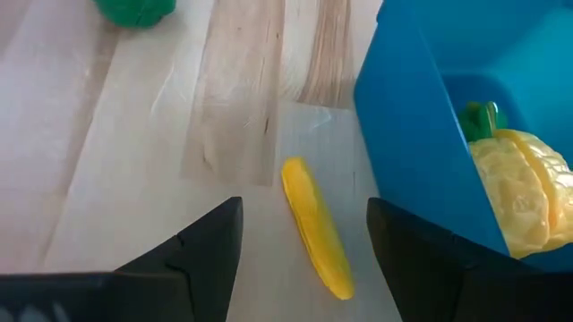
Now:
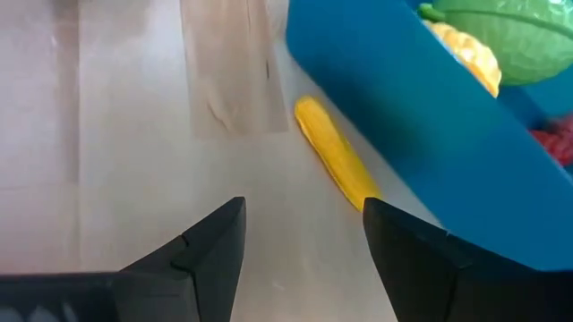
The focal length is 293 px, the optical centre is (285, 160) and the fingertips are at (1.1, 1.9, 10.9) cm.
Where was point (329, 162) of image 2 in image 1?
[304, 232]
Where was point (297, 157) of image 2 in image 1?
[276, 215]
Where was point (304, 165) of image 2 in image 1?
[282, 225]
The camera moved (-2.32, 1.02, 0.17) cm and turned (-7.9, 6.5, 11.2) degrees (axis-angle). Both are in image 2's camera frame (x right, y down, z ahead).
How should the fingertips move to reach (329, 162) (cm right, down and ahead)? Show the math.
In image 1: (304, 232)
Lens distortion: small
With the camera's turn undone = (304, 232) rotated by (7.9, -6.5, -11.2) degrees = (280, 189)
Parallax in x = 280 − 329 = -49 px
Pixels from centre = 280 − 285 = -5 px
Depth = (focal length × move right − pixels from centre × move ahead) / parallax = (293 × (-2.32) − (-5) × 0.17) / (-49) = (-679.76 − (-0.85)) / (-49) = -678.91 / (-49) = 13.9 cm
Right of the camera = (x − centre x) × depth / focal length = (329 − 285) × 13.9 / 293 = 2.1 cm
Down from the camera = (y − centre y) × depth / focal length = (162 − 160) × 13.9 / 293 = 0.1 cm
Offset = (right, down, depth) − fingertips = (2.1, 0.1, 13.9) − (1.1, 1.9, 10.9) = (1.0, -1.8, 3.0) cm
Between the fingers? no
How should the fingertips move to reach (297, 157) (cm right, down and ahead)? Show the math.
In image 1: (276, 215)
Lens distortion: small
With the camera's turn undone = (276, 215) rotated by (7.9, -6.5, -11.2) degrees = (250, 178)
Parallax in x = 250 − 297 = -47 px
Pixels from centre = 250 − 285 = -35 px
Depth = (focal length × move right − pixels from centre × move ahead) / parallax = (293 × (-2.32) − (-35) × 0.17) / (-47) = (-679.76 − (-5.95)) / (-47) = -673.81 / (-47) = 14.3 cm
Right of the camera = (x − centre x) × depth / focal length = (297 − 285) × 14.3 / 293 = 0.6 cm
Down from the camera = (y − centre y) × depth / focal length = (157 − 160) × 14.3 / 293 = -0.1 cm
Offset = (right, down, depth) − fingertips = (0.6, -0.1, 14.3) − (1.1, 1.9, 10.9) = (-0.5, -2.0, 3.4) cm
Between the fingers? no
